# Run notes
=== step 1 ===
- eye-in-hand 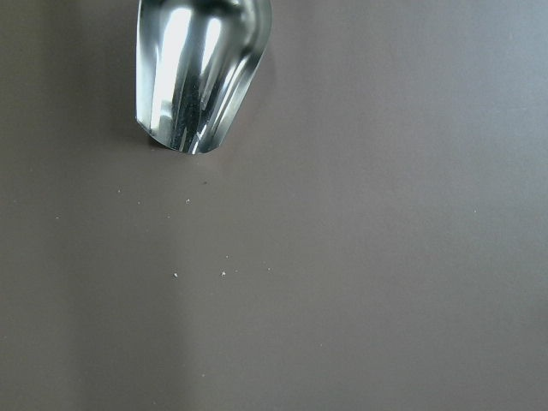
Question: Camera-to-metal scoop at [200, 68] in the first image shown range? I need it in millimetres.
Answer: The camera's distance to the metal scoop at [200, 68] in the first image shown comes out to 304 mm.

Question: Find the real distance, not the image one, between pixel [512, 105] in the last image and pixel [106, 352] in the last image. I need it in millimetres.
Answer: The vector from pixel [512, 105] in the last image to pixel [106, 352] in the last image has a length of 402 mm.

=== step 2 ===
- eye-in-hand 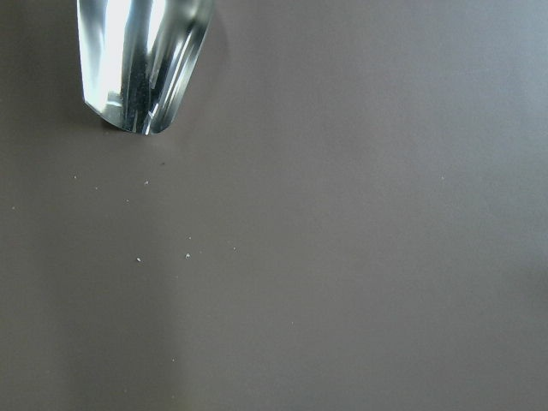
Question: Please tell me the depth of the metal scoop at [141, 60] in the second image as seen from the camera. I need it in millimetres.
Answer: Measured from the camera, the metal scoop at [141, 60] in the second image is 297 mm away.

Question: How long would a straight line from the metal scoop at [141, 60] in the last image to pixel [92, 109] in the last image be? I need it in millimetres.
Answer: The vector from the metal scoop at [141, 60] in the last image to pixel [92, 109] in the last image has a length of 59 mm.

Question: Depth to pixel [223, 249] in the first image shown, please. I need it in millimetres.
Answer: The photo places pixel [223, 249] in the first image shown at a depth of 330 mm.

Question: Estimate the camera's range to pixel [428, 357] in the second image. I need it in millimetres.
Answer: Along the camera's viewing axis, pixel [428, 357] in the second image is 337 mm out.

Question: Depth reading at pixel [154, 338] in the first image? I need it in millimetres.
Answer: The camera is separated from pixel [154, 338] in the first image by 328 mm.

